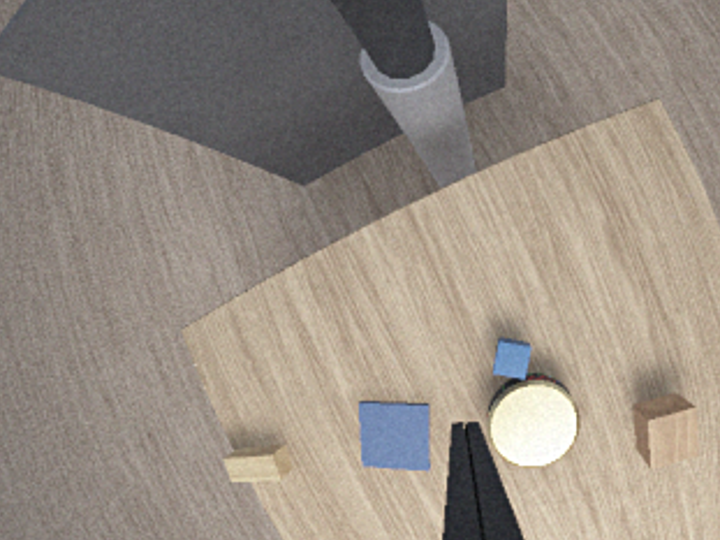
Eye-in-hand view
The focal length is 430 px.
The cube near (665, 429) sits 28.1 cm from the camera.
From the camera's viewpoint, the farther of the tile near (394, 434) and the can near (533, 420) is the tile.
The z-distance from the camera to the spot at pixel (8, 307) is 173.1 cm.
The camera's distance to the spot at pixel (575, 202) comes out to 35.5 cm.
